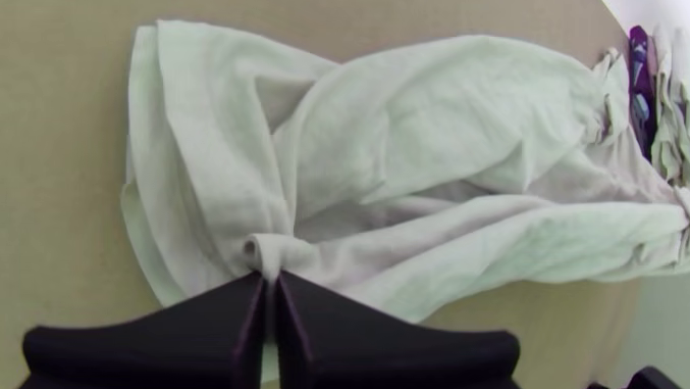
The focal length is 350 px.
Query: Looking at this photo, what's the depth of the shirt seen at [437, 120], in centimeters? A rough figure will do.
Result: About 18 cm.
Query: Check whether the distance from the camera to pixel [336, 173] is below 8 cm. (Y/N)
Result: N
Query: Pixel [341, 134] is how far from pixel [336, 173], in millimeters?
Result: approx 16 mm
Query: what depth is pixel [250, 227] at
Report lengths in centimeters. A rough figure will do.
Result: Around 12 cm.
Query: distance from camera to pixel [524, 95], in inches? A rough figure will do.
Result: It's about 9 in away.
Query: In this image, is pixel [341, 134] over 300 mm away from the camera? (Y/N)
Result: N
